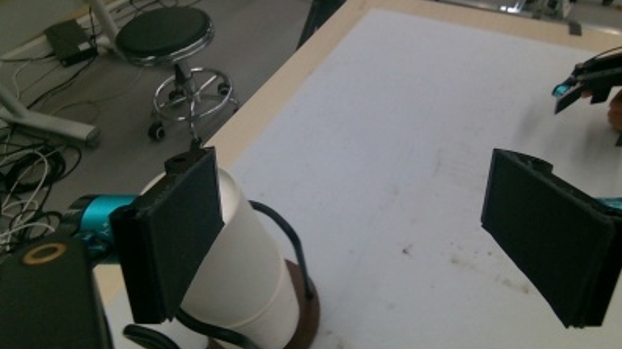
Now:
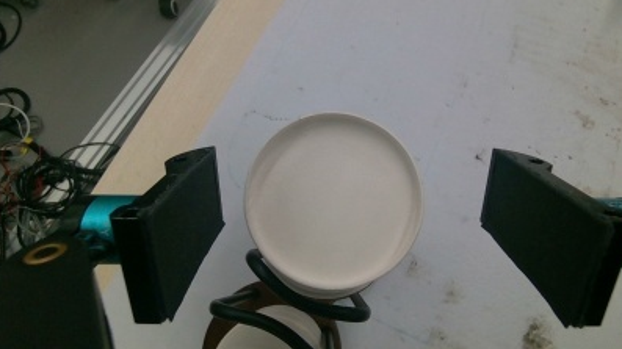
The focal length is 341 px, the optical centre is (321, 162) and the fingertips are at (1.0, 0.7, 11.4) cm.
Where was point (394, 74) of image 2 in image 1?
[338, 184]
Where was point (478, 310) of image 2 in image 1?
out of view
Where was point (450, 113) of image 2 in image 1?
[382, 214]
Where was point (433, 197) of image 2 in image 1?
[362, 285]
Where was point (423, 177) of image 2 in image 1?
[355, 267]
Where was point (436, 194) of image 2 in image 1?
[365, 283]
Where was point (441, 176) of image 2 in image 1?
[371, 266]
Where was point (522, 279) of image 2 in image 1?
out of view
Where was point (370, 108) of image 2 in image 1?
[316, 210]
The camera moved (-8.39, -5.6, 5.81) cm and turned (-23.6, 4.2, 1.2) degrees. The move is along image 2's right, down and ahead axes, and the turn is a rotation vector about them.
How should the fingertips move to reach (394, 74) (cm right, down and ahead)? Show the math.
Match in image 1: (338, 184)
Lens distortion: small
With the camera's turn undone = (338, 184) rotated by (23.6, -4.2, -1.2) degrees = (312, 38)
Disparity in x = 312 − 394 = -82 px
Pixels from centre = 312 − 321 = -9 px
Depth = (focal length × move right − pixels from centre × move ahead) ÷ disparity = (341 × (-8.39) − (-9) × 5.81) ÷ (-82) = (-2860.99 − (-52.29)) ÷ (-82) = -2808.7 ÷ (-82) = 34.3 cm
Right of the camera = (x − centre x) × depth ÷ focal length = (394 − 321) × 34.3 ÷ 341 = 7.3 cm
Down from the camera = (y − centre y) × depth ÷ focal length = (74 − 162) × 34.3 ÷ 341 = -8.9 cm
Offset = (right, down, depth) − fingertips = (7.3, -8.9, 34.3) − (1.0, 0.7, 11.4) = (6.3, -9.6, 22.9) cm
Is that point where the fingertips would close? no
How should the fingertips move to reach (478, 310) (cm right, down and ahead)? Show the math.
Match in image 1: out of view, so can't triangulate
Estimated depth ≈ 28.0 cm
Right of the camera ≈ 13.0 cm
Down from the camera ≈ 12.3 cm
Offset = (right, down, depth) − fingertips = (13.0, 12.3, 28.0) − (1.0, 0.7, 11.4) = (12.0, 11.6, 16.6) cm
Is that point where the fingertips would close? no
